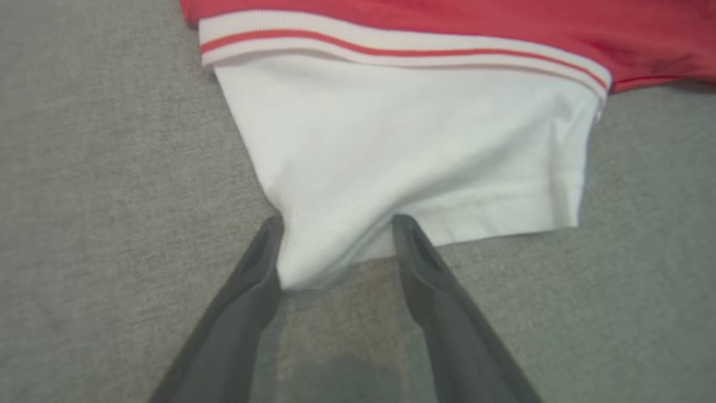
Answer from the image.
point x=664, y=399 depth (from camera) - 11.1cm
which farther point x=177, y=197 vs point x=593, y=182 - Point x=593, y=182
point x=561, y=45 observed depth - 13.6cm
camera-to-point x=299, y=150 distance - 11.4cm
point x=496, y=280 distance from point x=561, y=45 - 10.0cm
point x=496, y=280 z distance from camera - 11.7cm
